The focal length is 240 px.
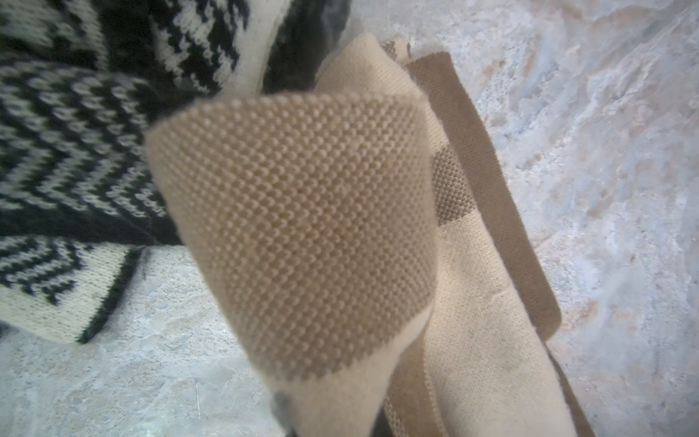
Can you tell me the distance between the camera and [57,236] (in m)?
0.10

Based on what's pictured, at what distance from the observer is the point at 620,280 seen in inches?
5.98

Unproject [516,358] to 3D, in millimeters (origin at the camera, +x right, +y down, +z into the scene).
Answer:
(80, 57, 111)

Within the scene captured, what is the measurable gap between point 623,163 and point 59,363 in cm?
33.9

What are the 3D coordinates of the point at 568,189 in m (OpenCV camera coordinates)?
(0.131, -0.020, 0.141)

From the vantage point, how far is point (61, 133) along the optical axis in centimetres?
7.8

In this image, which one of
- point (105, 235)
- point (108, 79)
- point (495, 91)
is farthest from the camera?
point (495, 91)

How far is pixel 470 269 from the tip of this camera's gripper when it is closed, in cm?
7.0

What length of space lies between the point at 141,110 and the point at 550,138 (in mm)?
191

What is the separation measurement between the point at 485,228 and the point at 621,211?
4.18 inches

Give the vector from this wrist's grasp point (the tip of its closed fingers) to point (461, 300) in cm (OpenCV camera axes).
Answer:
(5.6, -1.8, 1.9)

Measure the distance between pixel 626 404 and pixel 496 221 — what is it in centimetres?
15.9

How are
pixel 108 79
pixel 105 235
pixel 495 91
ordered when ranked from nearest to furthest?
1. pixel 108 79
2. pixel 105 235
3. pixel 495 91

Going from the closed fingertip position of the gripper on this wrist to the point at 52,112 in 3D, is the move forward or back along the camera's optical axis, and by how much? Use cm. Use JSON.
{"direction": "back", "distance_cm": 2.1}

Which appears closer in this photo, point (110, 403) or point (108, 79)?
point (108, 79)

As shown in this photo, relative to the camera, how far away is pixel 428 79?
127mm

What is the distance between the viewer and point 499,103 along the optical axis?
0.13m

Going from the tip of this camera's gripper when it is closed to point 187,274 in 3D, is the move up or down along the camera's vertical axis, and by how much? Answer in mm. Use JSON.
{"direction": "up", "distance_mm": 25}

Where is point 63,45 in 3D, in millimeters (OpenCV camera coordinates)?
(-96, -59, 84)

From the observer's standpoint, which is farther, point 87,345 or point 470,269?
point 87,345

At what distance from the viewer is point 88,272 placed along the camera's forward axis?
0.394 ft

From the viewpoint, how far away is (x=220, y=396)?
0.15 m

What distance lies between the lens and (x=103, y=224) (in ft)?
0.34

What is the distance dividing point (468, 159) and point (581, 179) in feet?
0.22

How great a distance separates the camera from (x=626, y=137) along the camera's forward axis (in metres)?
0.14

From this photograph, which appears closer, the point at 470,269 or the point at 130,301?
the point at 470,269

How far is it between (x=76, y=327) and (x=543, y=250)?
0.858 ft
